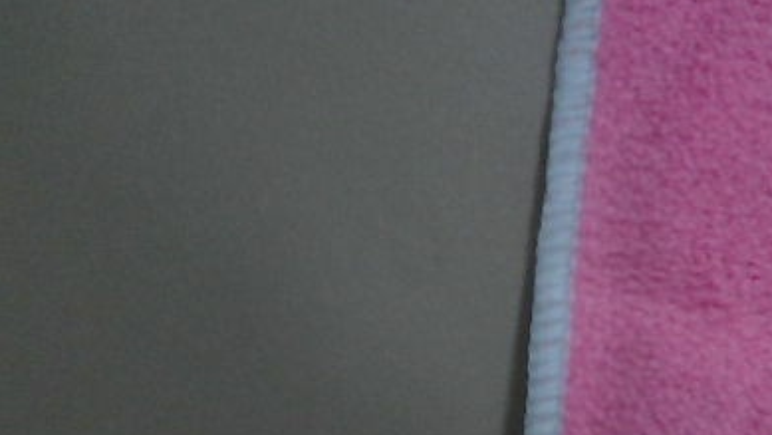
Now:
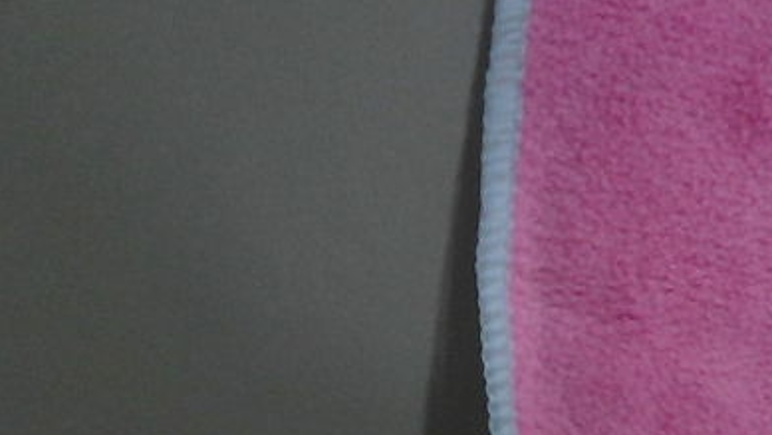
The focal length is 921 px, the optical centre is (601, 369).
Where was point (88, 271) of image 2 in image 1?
[140, 251]
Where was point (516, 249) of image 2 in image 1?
[584, 233]
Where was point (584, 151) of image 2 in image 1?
[664, 126]
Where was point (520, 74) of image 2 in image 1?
[595, 44]
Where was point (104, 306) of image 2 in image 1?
[156, 290]
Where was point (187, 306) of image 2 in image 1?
[244, 290]
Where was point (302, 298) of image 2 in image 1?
[366, 283]
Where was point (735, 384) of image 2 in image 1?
out of view
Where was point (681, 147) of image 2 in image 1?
[770, 122]
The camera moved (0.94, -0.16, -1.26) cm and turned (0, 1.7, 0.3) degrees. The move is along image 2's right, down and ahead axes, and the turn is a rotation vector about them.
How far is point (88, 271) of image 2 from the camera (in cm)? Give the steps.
Match in image 1: (140, 251)
Lens distortion: small
Without the rotation = (140, 251) rotated by (0, -1.7, -0.3) degrees = (105, 252)
Disparity in y = 252 - 271 = -19 px
Pixels from centre = 252 - 369 = -117 px
Depth = (focal length * move down - pixels from centre * move ahead) / disparity = (921 * (-0.16) - (-117) * (-1.26)) / (-19) = (-147.36 - 147.42) / (-19) = -294.78 / (-19) = 15.5 cm
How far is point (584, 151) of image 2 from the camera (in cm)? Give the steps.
Match in image 1: (664, 126)
Lens distortion: small
Without the rotation = (664, 126) rotated by (0, -1.7, -0.3) degrees = (635, 126)
Disparity in x = 635 - 584 = 51 px
Pixels from centre = 635 - 601 = 34 px
Depth = (focal length * move right - pixels from centre * move ahead) / disparity = (921 * 0.94 - 34 * (-1.26)) / 51 = (865.74 - (-42.84)) / 51 = 908.58 / 51 = 17.8 cm
